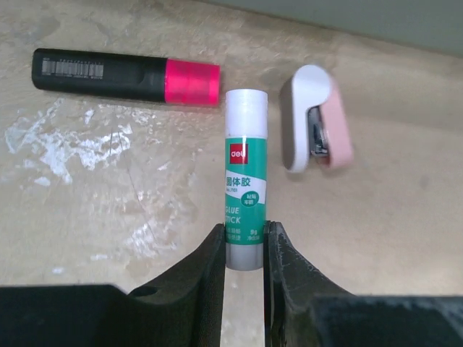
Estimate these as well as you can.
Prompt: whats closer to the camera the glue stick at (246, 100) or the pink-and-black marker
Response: The glue stick, by the look of it.

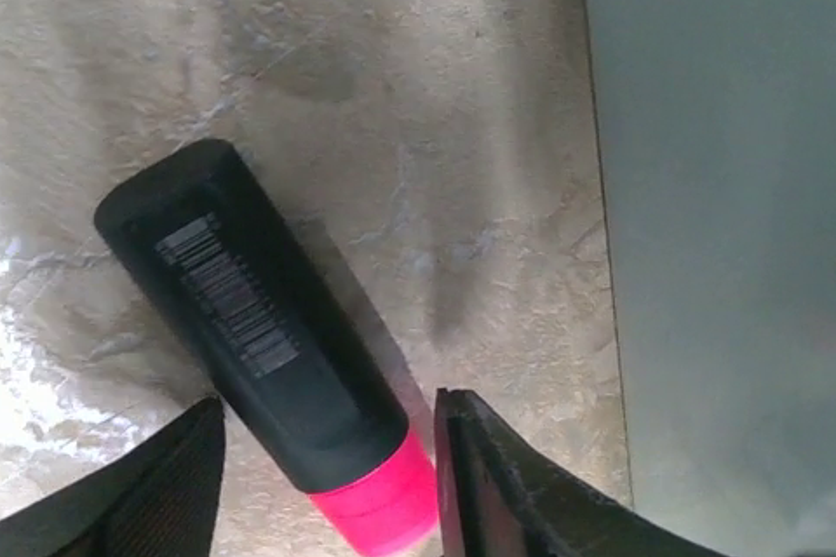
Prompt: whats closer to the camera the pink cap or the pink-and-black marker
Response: The pink-and-black marker, by the look of it.

